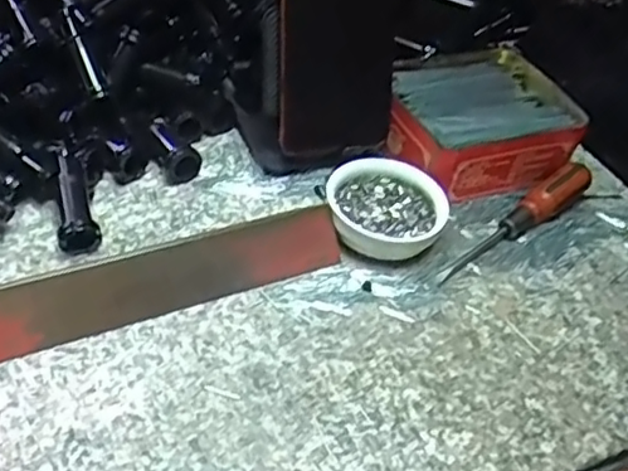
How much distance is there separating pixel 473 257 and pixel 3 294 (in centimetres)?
27.5

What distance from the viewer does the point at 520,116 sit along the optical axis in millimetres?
530

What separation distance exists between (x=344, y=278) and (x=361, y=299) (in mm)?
18

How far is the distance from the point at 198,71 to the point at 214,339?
0.652ft

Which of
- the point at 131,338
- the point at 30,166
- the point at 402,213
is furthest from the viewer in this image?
the point at 402,213

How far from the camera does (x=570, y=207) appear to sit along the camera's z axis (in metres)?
0.524

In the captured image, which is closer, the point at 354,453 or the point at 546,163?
the point at 354,453

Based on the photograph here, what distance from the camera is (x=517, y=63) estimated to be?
1.875 ft

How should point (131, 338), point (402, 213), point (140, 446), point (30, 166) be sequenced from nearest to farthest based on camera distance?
point (140, 446) → point (131, 338) → point (30, 166) → point (402, 213)

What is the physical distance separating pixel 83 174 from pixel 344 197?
16.3 centimetres

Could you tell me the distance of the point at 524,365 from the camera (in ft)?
1.362

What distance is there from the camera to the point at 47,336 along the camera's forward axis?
0.368 meters

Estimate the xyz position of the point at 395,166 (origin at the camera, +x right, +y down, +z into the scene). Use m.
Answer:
(0.052, -0.044, 0.481)

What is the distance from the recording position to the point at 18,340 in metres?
0.361

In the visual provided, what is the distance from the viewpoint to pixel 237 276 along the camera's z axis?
0.406 metres

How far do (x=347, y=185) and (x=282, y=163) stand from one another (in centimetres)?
5.0

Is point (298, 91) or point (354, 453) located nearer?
point (354, 453)

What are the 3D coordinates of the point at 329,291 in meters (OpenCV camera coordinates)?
(0.008, 0.032, 0.429)

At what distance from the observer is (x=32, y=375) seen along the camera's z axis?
35.6 centimetres

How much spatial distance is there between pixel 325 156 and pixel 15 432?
260 mm

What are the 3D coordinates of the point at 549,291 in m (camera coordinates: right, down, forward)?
(0.141, 0.034, 0.460)

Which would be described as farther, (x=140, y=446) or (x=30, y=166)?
(x=30, y=166)

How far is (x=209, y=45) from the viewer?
1.797 feet
